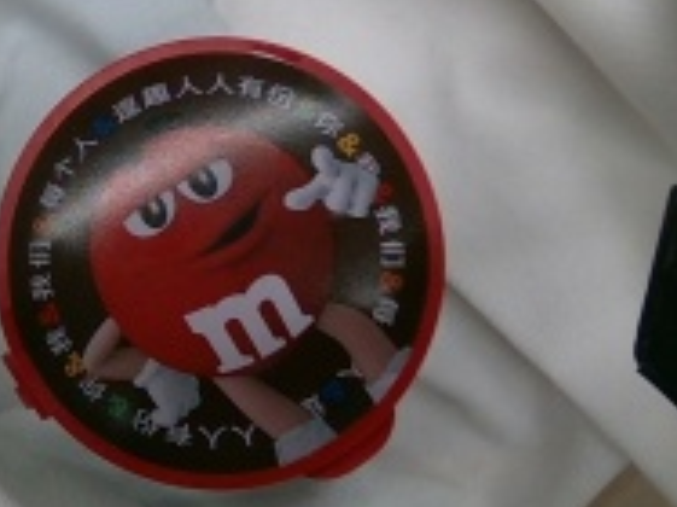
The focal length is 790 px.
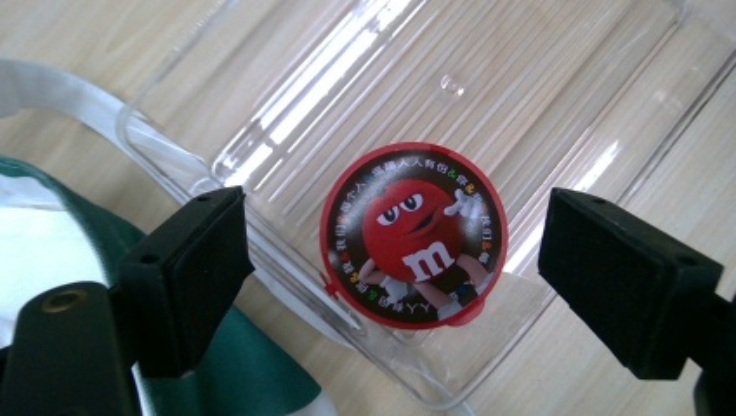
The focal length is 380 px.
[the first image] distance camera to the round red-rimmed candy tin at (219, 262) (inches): 4.2
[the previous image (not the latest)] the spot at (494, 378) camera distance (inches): 7.2
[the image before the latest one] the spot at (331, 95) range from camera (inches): 4.4
